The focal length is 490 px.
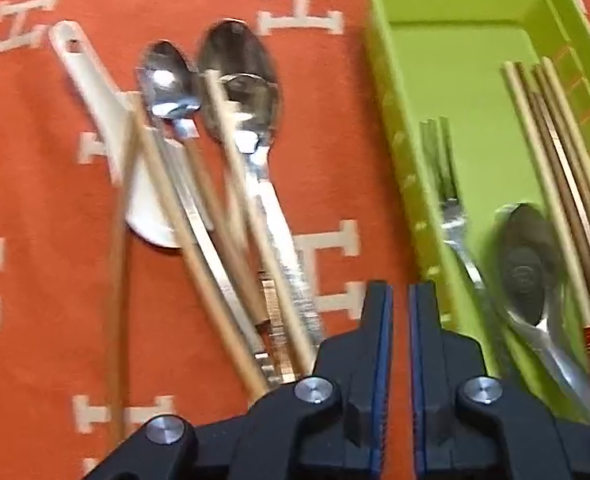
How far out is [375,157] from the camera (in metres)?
0.227

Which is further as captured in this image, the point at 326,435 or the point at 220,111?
the point at 220,111

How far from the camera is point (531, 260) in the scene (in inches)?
8.09

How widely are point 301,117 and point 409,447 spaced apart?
161mm

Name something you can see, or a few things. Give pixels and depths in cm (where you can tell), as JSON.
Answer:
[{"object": "metal spoon", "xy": [527, 270], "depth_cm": 20.5}, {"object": "fork", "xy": [449, 187]}, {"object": "white spoon", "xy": [103, 92], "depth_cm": 21.0}, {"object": "green tray", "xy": [467, 13], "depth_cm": 24.3}]

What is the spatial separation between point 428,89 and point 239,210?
0.116 meters

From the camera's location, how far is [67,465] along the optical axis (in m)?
0.187

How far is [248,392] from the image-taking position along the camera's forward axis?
19.9 cm

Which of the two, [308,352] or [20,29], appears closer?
[308,352]

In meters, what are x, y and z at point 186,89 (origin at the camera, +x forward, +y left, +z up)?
(0.222, 0.054, 0.069)

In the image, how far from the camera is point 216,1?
0.247 metres

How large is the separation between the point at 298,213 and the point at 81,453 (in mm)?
151

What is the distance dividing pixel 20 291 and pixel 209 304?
97mm

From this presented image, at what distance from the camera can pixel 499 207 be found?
222mm

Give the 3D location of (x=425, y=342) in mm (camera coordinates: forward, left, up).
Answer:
(95, -26, -21)

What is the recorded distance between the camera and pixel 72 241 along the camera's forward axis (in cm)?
21.2

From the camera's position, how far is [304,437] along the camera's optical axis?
8.0 cm
